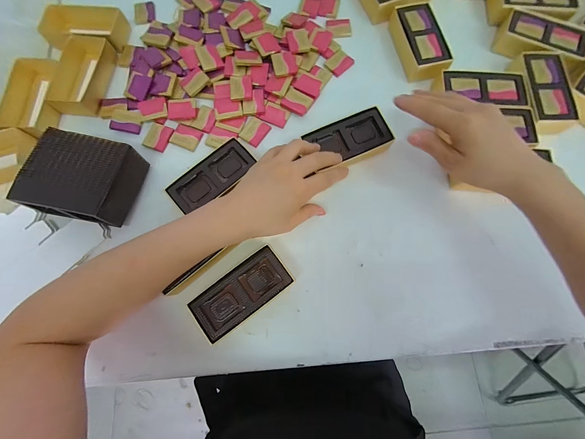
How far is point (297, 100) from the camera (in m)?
0.362
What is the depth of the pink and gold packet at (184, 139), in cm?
35.6
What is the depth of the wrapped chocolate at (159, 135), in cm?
35.4
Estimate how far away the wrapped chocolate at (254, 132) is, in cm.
35.7
